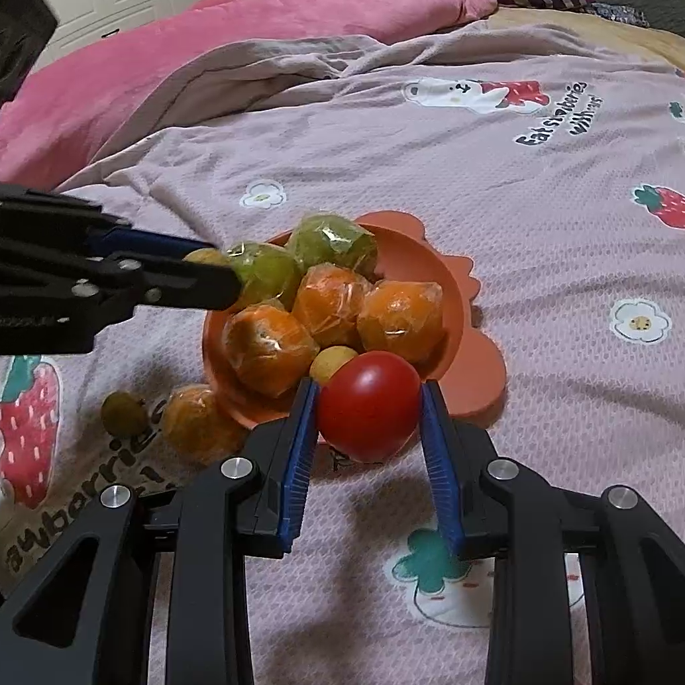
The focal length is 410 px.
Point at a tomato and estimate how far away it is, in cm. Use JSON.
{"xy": [370, 409], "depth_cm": 10.4}
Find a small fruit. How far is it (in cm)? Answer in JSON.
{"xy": [125, 413], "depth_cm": 17.6}
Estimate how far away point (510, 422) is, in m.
0.155
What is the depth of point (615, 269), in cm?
20.5
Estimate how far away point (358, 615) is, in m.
0.114
